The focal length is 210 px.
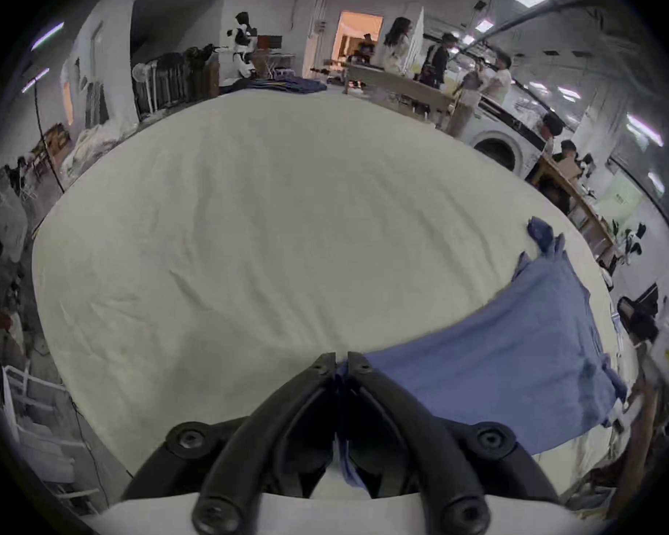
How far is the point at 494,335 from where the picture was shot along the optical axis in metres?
0.151

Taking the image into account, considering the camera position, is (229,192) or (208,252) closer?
(208,252)

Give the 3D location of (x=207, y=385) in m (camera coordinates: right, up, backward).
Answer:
(-0.088, -0.082, -0.111)

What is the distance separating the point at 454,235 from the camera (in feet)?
0.805

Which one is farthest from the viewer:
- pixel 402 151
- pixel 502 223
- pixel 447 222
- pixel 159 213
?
pixel 402 151

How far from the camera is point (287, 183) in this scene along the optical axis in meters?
0.236

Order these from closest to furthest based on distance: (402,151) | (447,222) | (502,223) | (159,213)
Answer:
(159,213), (447,222), (502,223), (402,151)

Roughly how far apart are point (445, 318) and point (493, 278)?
11.4cm

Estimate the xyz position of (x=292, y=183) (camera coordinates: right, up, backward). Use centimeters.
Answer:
(-5.1, 10.2, -23.7)

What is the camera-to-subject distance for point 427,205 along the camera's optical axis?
27.0cm

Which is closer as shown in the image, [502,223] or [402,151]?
[502,223]

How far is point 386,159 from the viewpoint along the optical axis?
330 mm

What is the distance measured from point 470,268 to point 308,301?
0.194 meters

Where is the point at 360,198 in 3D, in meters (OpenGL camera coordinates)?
(0.031, 0.084, -0.243)

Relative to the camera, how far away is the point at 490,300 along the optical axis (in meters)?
0.195

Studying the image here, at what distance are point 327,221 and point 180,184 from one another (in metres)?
0.202

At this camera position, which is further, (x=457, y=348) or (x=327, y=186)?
(x=327, y=186)

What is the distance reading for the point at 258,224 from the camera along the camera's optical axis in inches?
7.58

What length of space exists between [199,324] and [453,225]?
31.5 cm

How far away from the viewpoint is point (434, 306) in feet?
0.585

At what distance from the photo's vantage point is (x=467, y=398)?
4.83 inches

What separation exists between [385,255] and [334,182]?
0.404ft

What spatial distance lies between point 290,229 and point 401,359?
0.150 metres
